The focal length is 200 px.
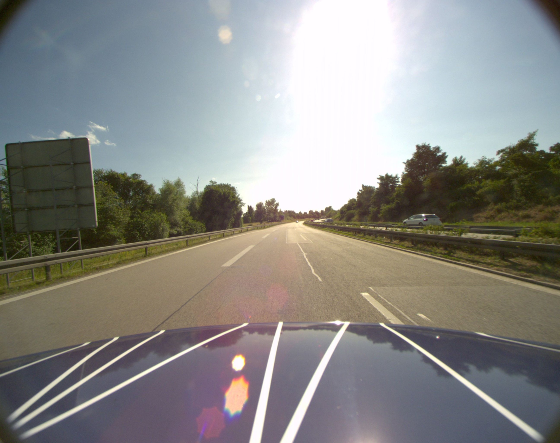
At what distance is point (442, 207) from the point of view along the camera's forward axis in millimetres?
32026

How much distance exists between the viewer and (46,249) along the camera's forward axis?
671 inches

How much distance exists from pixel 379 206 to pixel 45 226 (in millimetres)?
58445

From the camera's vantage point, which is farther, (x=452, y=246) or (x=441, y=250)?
(x=441, y=250)

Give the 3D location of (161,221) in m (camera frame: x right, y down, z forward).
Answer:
(-18.38, -0.39, 30.14)

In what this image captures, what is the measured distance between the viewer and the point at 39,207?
821cm

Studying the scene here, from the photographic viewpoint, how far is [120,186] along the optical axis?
29534mm

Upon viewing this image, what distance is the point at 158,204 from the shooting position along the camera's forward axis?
115 ft

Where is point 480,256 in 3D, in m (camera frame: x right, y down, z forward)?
(6.65, 1.09, 6.55)

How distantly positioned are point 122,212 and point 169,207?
14425 mm

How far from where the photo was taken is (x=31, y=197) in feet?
26.9

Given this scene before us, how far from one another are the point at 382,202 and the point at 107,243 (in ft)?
189

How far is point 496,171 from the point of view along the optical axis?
27.9 metres

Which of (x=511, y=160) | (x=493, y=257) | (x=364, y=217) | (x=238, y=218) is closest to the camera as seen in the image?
(x=493, y=257)

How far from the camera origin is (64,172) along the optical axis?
26.8 ft

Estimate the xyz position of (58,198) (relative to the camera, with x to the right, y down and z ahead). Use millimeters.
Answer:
(-8546, -979, 7546)

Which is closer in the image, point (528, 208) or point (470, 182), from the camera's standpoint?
point (528, 208)

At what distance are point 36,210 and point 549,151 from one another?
46.9m

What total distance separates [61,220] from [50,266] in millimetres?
3779

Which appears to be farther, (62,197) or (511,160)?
(511,160)

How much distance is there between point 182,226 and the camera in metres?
38.5

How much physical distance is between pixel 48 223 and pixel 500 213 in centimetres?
3809

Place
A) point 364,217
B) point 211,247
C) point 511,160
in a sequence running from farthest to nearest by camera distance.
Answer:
1. point 364,217
2. point 511,160
3. point 211,247
